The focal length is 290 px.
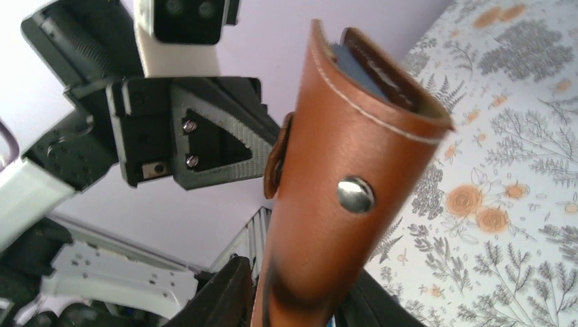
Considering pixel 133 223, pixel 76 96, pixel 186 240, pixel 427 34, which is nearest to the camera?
pixel 76 96

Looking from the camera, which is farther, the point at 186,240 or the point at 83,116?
the point at 186,240

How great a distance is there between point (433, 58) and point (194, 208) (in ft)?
2.08

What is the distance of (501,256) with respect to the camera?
0.940 feet

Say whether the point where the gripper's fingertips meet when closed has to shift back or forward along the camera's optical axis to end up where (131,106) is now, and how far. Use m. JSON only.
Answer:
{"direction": "forward", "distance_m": 0.062}

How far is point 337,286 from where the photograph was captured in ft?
0.23

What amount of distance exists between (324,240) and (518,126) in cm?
38.5

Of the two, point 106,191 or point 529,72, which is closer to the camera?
point 529,72

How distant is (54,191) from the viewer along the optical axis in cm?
29.0

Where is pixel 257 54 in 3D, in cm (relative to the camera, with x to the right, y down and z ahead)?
(-6.7, -22.6, 59.0)

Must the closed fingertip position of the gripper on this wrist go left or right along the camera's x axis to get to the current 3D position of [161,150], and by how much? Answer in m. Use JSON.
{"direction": "left", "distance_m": 0.083}

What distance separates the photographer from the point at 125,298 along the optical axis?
1.376 ft

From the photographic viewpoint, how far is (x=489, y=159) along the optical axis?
34.8 cm

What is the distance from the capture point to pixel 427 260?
345mm

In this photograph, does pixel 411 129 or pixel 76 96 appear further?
pixel 76 96

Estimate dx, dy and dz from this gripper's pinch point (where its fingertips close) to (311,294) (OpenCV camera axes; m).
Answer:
(0.003, -0.003, -0.024)

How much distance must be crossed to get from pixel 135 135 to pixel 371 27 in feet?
1.86

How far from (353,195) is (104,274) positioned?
468 millimetres

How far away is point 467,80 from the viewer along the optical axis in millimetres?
436

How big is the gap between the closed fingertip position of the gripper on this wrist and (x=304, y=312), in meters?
0.02

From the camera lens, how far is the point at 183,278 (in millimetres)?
467

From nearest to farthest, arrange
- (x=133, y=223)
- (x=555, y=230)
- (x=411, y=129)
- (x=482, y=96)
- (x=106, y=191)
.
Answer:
(x=411, y=129) < (x=555, y=230) < (x=482, y=96) < (x=106, y=191) < (x=133, y=223)

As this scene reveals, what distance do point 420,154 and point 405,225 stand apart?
1.251 feet

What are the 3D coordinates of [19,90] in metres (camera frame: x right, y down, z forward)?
(-0.506, -0.142, 0.541)

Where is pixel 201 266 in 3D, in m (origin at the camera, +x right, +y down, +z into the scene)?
(-0.263, 0.296, 0.862)

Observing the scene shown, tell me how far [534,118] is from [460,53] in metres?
0.20

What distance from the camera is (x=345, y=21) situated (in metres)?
0.59
